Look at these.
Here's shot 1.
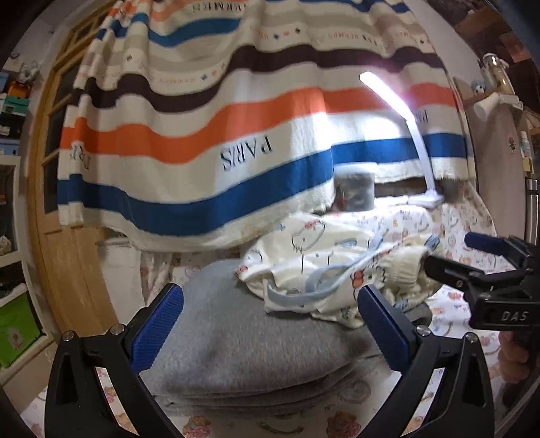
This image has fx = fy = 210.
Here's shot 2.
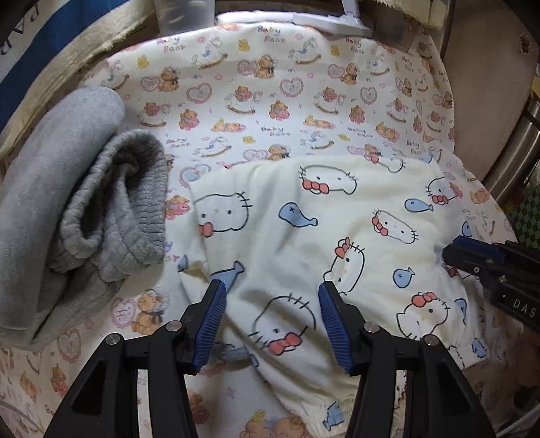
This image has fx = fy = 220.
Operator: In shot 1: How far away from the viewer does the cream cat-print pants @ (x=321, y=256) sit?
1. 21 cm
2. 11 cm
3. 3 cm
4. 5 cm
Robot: 1.
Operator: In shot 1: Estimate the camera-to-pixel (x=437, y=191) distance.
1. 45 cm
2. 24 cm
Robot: 1.
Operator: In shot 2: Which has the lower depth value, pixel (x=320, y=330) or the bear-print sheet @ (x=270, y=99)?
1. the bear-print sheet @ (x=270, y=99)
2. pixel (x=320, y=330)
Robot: 2.
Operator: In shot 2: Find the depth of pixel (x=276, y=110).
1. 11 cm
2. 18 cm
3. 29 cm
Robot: 3.
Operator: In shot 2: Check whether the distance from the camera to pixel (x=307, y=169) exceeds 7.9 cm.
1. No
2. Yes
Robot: 2.
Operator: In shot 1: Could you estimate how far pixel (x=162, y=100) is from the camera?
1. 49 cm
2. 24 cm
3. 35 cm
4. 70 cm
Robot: 3.
